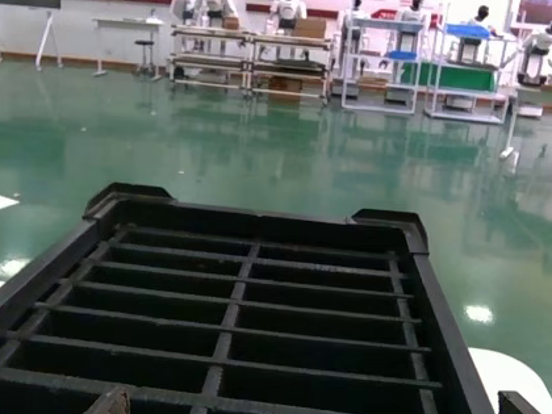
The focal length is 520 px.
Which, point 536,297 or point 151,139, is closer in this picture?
point 536,297

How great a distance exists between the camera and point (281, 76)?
6852 mm

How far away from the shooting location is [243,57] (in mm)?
6891

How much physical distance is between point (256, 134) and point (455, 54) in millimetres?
3292

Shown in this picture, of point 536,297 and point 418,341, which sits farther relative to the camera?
point 536,297

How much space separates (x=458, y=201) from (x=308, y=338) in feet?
11.151

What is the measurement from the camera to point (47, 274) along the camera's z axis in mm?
421

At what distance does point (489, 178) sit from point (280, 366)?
419.9cm

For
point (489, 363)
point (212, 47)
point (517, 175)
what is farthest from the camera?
point (212, 47)

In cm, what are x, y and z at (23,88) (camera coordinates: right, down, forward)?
(-296.3, -138.7, 596.8)

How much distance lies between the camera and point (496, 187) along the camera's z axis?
12.975ft

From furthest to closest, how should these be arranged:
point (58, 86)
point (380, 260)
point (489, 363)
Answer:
1. point (58, 86)
2. point (489, 363)
3. point (380, 260)

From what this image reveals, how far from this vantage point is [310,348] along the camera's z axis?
0.386m

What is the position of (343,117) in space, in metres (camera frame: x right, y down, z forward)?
(0.824, -1.091, 6.233)

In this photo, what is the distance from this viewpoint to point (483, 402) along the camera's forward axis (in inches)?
11.96

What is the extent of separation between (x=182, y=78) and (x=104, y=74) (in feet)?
4.140

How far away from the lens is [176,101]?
6.165 m

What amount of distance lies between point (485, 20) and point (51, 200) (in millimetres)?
6151

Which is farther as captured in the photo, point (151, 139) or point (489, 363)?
point (151, 139)

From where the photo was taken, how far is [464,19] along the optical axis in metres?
6.818

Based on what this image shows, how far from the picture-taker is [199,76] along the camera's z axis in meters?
7.252

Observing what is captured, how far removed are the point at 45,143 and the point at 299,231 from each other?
3.921 metres

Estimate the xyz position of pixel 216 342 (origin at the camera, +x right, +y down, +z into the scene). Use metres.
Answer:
(-0.045, 0.101, 0.391)
